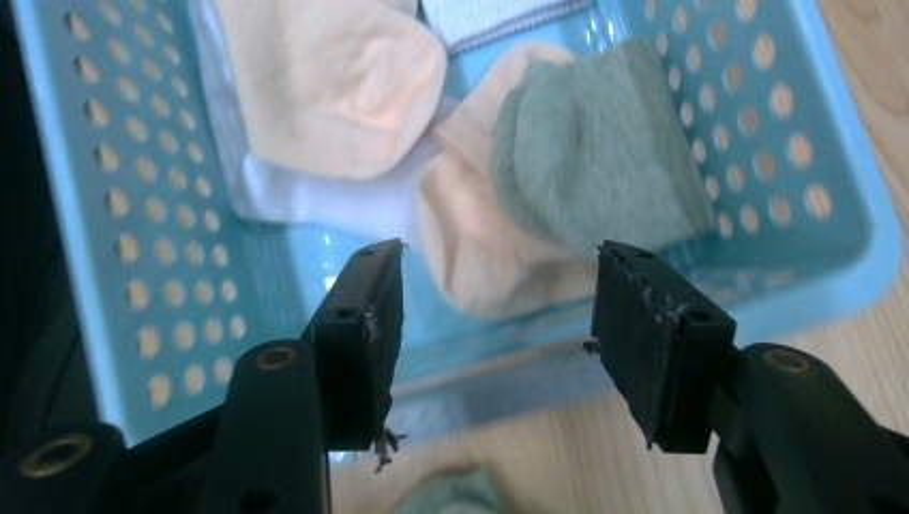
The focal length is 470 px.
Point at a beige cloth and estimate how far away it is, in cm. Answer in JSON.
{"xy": [339, 63], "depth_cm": 19.3}
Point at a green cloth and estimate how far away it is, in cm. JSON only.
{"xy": [597, 176], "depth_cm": 16.8}
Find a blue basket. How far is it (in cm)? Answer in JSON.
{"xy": [202, 283], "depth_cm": 17.4}
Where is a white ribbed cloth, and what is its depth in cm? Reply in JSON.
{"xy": [468, 22], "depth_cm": 19.9}
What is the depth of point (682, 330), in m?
0.070
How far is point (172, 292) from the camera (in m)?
0.157
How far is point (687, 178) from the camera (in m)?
0.170
